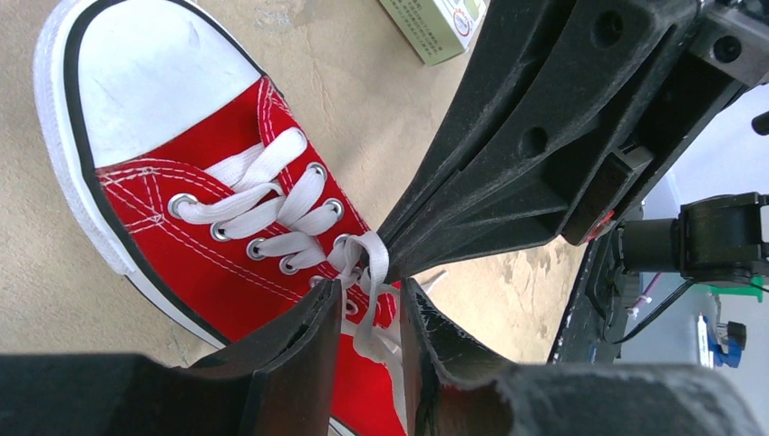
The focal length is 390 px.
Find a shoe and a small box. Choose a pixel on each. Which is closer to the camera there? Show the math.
Shoe: at (215, 213), depth ≈ 13.1 cm
Small box: at (436, 23), depth ≈ 24.4 cm
Depths: 13.1 < 24.4
Closer to the camera: shoe
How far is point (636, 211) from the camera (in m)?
0.534
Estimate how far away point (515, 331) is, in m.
0.333
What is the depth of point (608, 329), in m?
0.443
